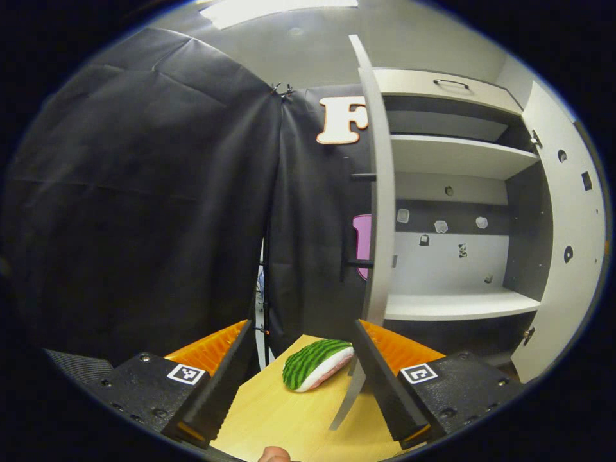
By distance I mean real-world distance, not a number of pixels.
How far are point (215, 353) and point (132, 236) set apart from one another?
39.9 centimetres

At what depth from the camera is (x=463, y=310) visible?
0.980 feet

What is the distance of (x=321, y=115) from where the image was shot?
80.5 cm

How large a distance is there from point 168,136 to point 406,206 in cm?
72.3

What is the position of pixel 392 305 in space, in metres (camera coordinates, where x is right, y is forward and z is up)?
(0.202, 0.430, -0.199)

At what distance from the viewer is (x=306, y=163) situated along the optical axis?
81.9cm

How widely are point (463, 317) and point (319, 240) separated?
0.60 m

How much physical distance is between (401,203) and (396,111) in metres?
0.36

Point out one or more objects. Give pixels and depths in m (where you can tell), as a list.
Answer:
- wooden table (290, 417)
- watermelon-patterned pouch (317, 364): 0.431 m
- cabinet (458, 225): 0.541 m

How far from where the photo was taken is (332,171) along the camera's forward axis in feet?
2.61

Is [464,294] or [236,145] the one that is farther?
[236,145]

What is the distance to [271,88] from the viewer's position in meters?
0.77

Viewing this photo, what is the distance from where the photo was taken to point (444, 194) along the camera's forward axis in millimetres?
562

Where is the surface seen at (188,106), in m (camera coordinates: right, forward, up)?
(-0.324, 0.392, 0.395)

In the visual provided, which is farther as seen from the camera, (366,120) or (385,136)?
(366,120)

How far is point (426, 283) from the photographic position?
0.57 metres

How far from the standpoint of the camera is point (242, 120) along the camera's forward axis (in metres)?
0.61

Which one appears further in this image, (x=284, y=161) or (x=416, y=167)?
(x=284, y=161)
